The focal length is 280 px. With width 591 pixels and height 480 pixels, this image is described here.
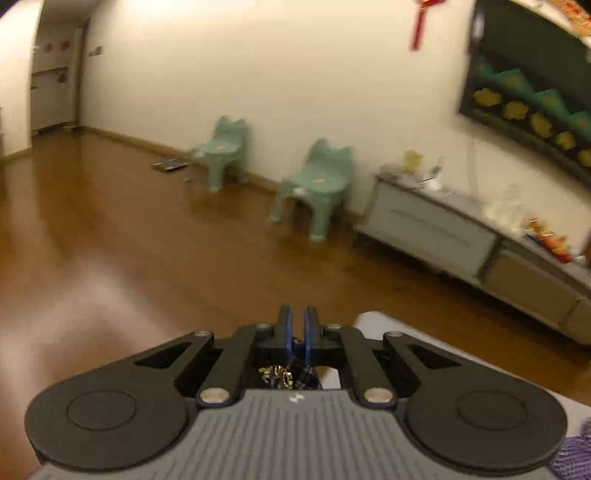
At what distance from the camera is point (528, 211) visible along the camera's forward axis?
1058mm

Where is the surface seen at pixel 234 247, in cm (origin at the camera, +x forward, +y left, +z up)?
(129.6, 30.2, 0.7)

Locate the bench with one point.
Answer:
(373, 319)

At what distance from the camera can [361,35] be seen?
111.5 centimetres

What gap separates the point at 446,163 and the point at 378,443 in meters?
1.471

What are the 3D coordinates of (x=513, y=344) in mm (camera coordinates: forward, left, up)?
(948, -1032, -453)

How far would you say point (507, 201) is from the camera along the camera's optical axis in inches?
38.26

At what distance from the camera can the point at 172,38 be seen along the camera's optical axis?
1599mm

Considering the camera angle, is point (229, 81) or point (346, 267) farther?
point (229, 81)

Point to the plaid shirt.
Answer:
(576, 450)

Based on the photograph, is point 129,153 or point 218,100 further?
point 129,153

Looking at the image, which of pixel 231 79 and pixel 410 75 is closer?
pixel 410 75

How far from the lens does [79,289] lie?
35.28 inches

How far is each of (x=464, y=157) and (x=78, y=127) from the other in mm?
4412

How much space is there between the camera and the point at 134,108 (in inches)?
83.08

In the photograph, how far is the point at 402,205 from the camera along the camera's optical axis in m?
1.156

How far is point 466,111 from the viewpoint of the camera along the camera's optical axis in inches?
39.67

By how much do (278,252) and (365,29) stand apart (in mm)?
1294

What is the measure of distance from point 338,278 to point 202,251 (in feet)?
2.111
